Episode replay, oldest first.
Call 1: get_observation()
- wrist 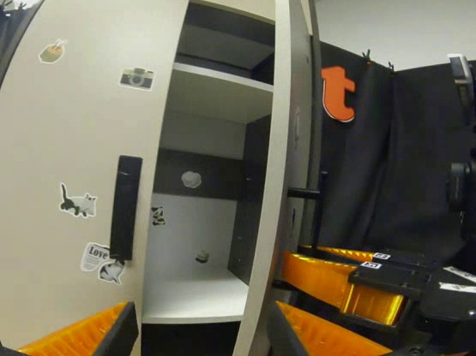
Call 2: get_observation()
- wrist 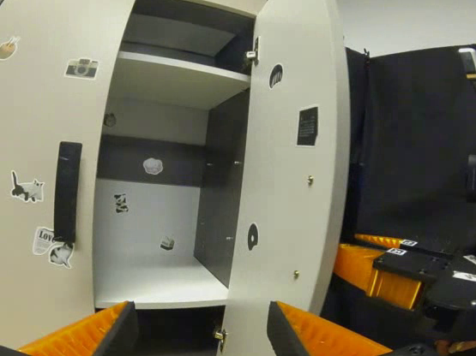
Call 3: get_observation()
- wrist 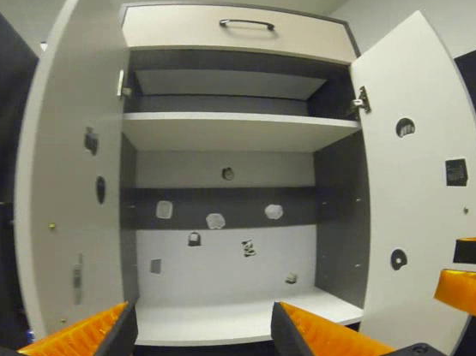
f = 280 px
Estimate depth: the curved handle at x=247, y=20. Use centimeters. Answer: 47.8cm
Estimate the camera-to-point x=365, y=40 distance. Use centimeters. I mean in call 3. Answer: 166.6cm
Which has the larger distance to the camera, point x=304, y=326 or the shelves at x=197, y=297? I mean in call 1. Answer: the shelves at x=197, y=297
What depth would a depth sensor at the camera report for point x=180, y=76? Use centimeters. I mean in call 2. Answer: 46.4cm
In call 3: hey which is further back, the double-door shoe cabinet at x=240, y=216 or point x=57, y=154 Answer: the double-door shoe cabinet at x=240, y=216
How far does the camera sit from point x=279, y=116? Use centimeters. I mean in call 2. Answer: 34.2cm
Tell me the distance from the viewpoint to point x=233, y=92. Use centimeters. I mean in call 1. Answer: 49.1cm
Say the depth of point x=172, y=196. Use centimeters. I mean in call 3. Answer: 72.4cm
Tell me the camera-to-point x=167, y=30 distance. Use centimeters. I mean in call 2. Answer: 53.5cm
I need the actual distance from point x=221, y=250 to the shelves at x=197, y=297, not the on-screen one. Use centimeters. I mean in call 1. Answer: 24.1cm
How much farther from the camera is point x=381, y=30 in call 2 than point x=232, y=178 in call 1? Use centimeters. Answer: 46.1cm
